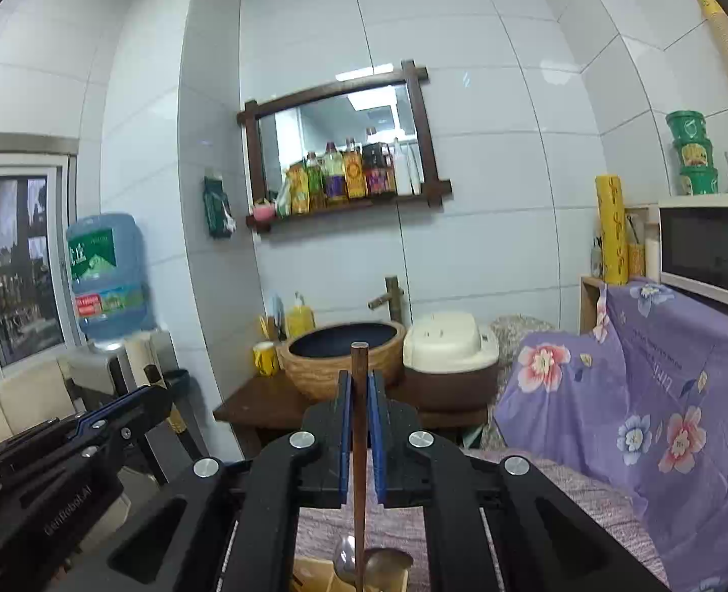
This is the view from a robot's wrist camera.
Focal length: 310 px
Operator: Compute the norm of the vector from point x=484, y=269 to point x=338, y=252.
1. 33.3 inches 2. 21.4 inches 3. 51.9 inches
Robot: 2.
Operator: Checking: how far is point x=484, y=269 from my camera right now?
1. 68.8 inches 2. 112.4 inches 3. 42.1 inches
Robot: 3.
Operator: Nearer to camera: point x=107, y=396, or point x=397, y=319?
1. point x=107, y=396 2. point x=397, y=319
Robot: 1.
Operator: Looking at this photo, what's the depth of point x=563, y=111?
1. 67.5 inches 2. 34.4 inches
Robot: 2.
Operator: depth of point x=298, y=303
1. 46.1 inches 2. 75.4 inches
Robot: 1.
